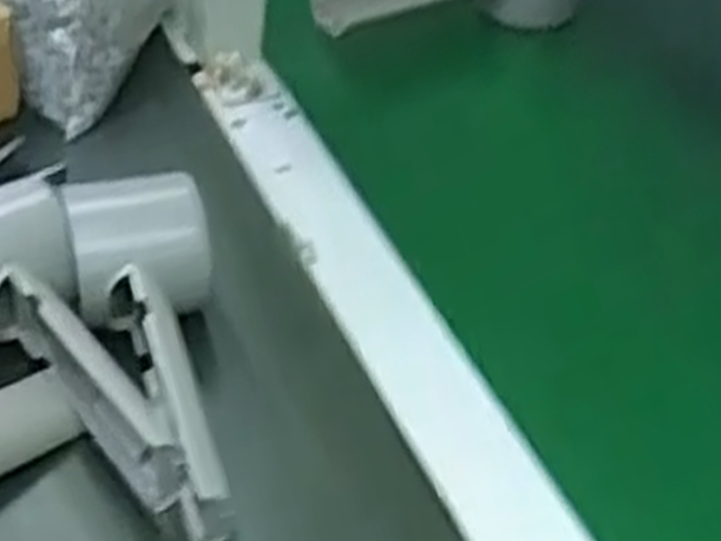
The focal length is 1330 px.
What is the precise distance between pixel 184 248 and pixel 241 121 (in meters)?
0.147

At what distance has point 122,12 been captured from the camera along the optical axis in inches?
25.82

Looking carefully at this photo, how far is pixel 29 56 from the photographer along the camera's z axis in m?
0.622

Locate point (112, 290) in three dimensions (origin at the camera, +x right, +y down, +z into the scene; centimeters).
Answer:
(-9.6, 0.7, 50.7)

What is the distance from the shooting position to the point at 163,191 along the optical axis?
0.519 meters

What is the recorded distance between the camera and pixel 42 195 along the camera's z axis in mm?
512

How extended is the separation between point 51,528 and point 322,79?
0.330m

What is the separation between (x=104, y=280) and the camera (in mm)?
508

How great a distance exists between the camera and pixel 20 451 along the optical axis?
0.471m

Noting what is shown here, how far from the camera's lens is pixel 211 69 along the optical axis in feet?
2.192

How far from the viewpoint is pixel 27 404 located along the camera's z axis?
481mm

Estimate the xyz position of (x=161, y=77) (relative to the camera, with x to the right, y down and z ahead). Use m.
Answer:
(-0.099, -0.095, 0.656)

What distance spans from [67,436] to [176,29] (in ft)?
0.917

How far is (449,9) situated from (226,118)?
0.145 metres

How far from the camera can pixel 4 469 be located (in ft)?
1.531

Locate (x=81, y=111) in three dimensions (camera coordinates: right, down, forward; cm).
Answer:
(-13.4, -7.6, 63.1)

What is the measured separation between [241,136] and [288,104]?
3.1 centimetres

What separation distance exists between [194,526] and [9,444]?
0.078m
